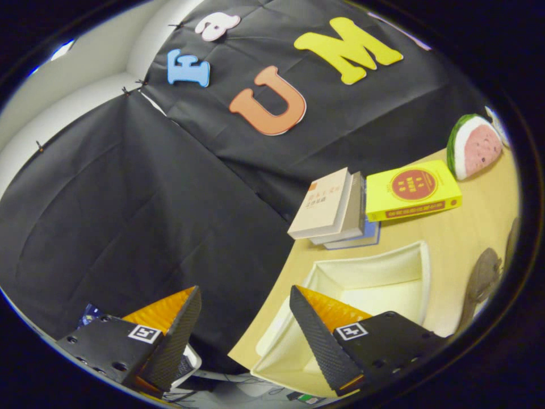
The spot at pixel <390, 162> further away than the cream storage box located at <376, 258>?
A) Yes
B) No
A) Yes
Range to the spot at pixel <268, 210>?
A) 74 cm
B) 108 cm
B) 108 cm
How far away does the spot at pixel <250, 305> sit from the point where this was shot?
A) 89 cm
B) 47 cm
A) 89 cm
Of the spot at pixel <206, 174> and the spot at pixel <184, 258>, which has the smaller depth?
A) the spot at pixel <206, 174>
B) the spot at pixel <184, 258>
B) the spot at pixel <184, 258>
